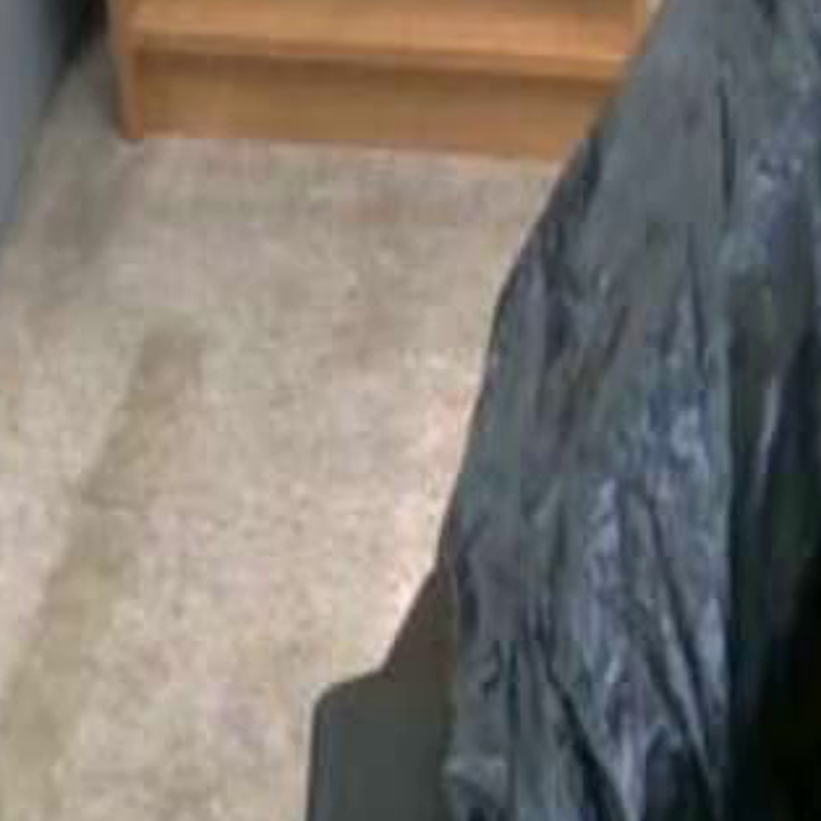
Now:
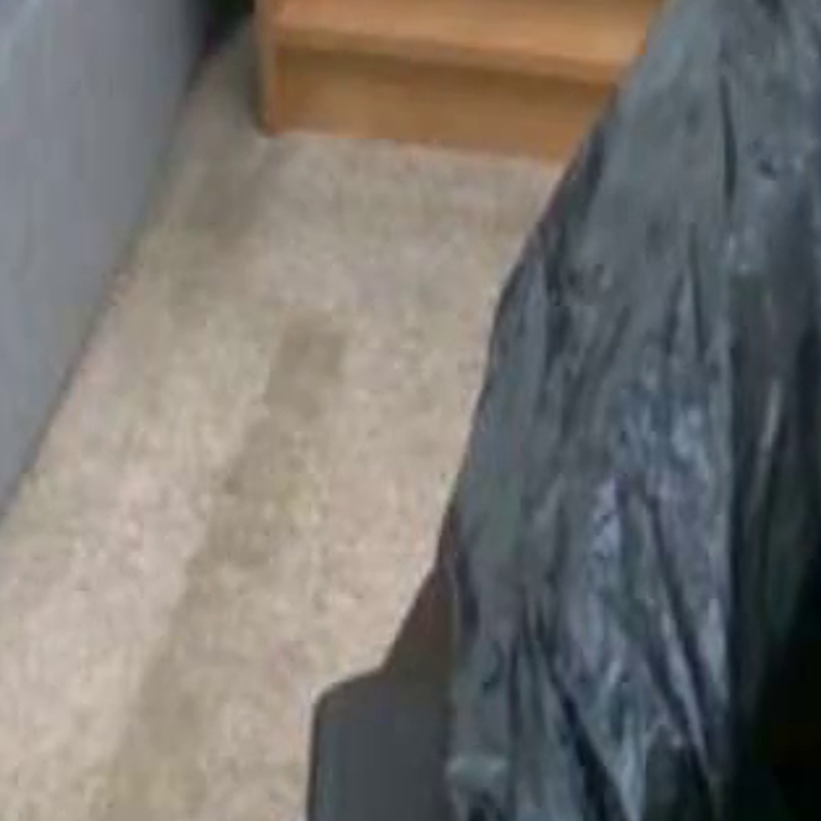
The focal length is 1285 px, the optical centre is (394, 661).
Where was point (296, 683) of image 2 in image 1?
[153, 687]
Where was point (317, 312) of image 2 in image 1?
[177, 316]
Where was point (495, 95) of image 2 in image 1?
[352, 87]
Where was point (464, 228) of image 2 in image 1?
[324, 223]
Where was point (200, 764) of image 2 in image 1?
[56, 775]
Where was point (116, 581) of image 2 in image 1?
out of view
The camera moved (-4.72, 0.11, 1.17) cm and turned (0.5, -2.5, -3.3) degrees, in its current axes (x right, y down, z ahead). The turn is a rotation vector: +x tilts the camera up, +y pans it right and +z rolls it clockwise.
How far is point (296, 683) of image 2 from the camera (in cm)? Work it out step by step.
Match in image 1: (153, 687)
Lens distortion: small
Corrected for the turn = (153, 687) rotated by (-0.5, 2.5, 3.3) degrees = (209, 686)
Shift in x = 209 - 296 = -87 px
Pixels from centre = 209 - 394 = -185 px
Depth = (focal length · move right - pixels from centre · move ahead) / shift = (1285 · (-4.72) - (-185) · 1.17) / (-87) = (-6065.2 - (-216.45)) / (-87) = -5848.75 / (-87) = 67.2 cm
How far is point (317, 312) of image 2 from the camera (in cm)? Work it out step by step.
Match in image 1: (177, 316)
Lens distortion: small, but non-square pixels can throw off triangulation
Estimated depth ≈ 86.4 cm
